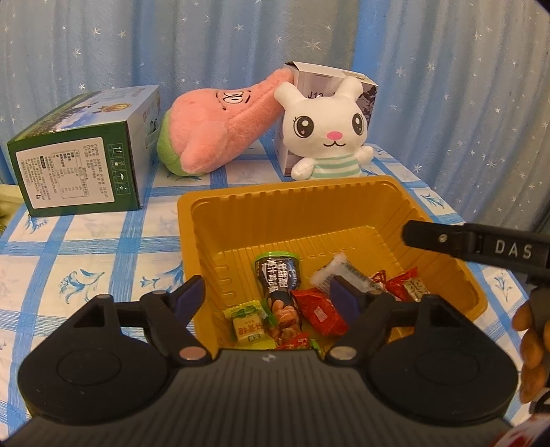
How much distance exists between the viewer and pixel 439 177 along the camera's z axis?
0.653m

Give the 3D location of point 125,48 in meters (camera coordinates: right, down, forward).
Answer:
(-0.352, -0.416, 0.455)

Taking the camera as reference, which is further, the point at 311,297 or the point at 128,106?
the point at 128,106

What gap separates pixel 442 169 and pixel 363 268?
583 millimetres

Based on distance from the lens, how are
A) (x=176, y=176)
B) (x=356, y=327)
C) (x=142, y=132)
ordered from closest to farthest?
(x=356, y=327), (x=142, y=132), (x=176, y=176)

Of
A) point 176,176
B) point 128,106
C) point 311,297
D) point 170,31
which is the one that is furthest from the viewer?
point 170,31

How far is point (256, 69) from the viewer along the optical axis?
0.552 m

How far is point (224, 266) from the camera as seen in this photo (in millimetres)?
263

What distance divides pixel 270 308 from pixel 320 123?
0.748 feet

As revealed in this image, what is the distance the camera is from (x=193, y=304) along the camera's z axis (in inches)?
4.51

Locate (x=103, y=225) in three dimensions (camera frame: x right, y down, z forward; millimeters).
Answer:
(-216, 10, 287)

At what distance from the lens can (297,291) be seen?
22.9 cm

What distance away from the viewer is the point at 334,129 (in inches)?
12.08

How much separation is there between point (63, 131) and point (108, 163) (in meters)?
0.078

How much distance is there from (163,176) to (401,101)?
0.604m

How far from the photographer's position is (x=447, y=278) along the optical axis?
0.754 feet

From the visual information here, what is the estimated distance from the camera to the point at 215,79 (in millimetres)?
554

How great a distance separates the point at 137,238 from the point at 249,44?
0.515 meters

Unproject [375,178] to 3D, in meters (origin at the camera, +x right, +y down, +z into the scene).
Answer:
(0.138, -0.050, 0.307)

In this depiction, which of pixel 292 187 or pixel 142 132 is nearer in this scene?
pixel 292 187

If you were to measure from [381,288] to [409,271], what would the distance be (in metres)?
0.062

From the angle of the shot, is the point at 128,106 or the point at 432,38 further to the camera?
the point at 432,38

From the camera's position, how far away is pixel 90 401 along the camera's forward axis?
0.035 m
